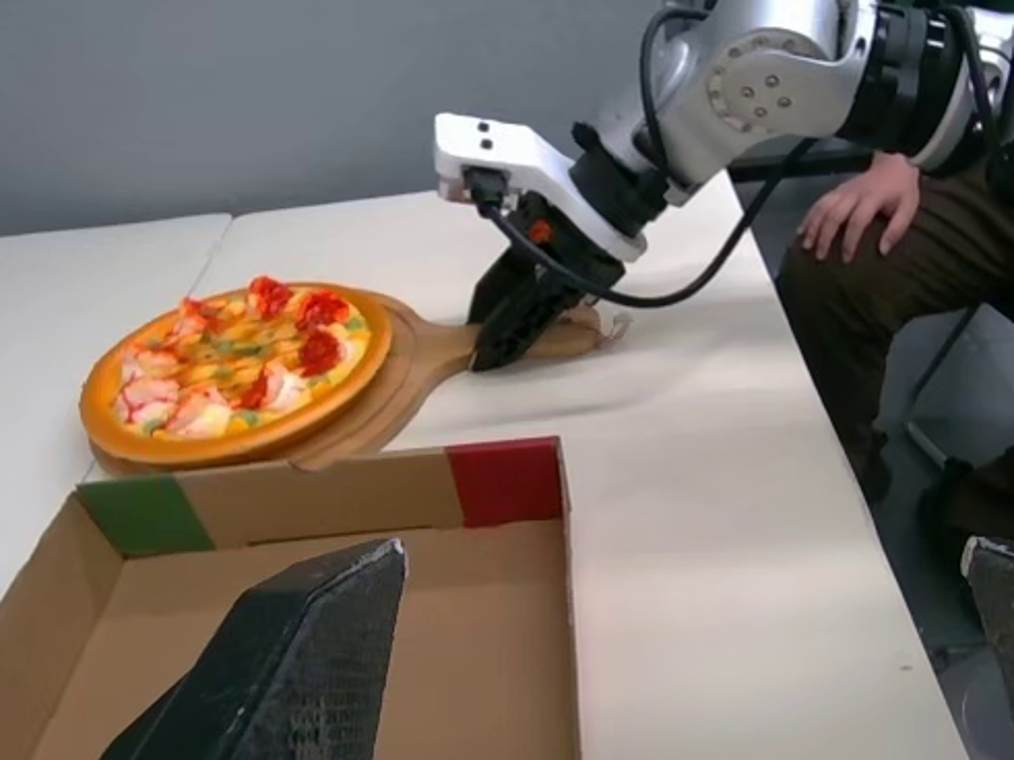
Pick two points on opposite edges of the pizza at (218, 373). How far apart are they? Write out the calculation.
True size ~ 15.3 cm
Edges: (83, 412), (387, 325)
Apparent size = sqrt((387 - 83)**2 + (412 - 325)**2) = 316 px
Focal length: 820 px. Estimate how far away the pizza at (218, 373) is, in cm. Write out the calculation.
Depth = focal length * true size / apparent size = 820 * 15.3 / 316 = 39.7 cm
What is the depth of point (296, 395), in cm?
39.5
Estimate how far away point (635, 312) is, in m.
0.484
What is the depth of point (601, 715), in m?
0.298
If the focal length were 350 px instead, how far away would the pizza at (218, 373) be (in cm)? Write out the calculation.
Depth = focal length * true size / apparent size = 350 * 15.3 / 316 = 16.9 cm
